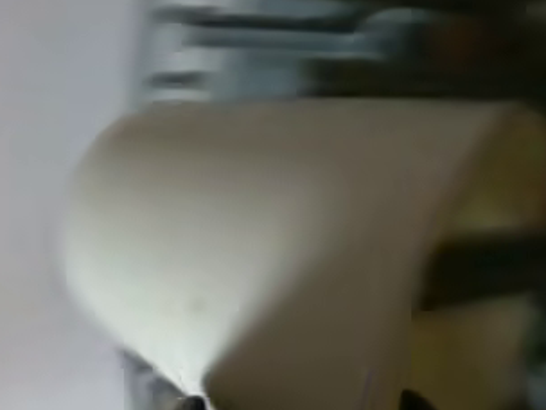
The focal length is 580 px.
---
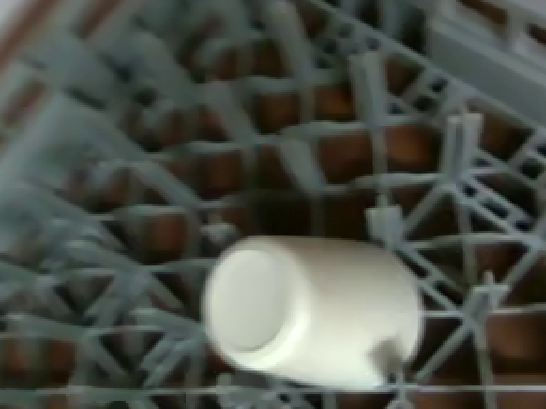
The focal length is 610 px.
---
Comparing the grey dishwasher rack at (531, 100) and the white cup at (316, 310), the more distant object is the grey dishwasher rack.
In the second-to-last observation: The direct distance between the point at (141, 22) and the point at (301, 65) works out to 195 mm.
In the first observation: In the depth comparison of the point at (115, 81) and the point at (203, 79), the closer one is the point at (203, 79).
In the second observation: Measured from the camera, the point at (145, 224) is 387 mm away.
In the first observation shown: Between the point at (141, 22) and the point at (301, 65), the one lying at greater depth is the point at (141, 22).
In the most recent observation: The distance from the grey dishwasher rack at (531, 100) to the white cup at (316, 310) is 163 mm.
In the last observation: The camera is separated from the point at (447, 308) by 335 mm.
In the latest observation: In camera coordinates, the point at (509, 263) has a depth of 344 mm.
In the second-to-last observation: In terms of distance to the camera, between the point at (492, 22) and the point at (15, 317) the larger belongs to the point at (15, 317).
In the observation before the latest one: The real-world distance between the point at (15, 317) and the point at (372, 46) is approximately 600 mm.
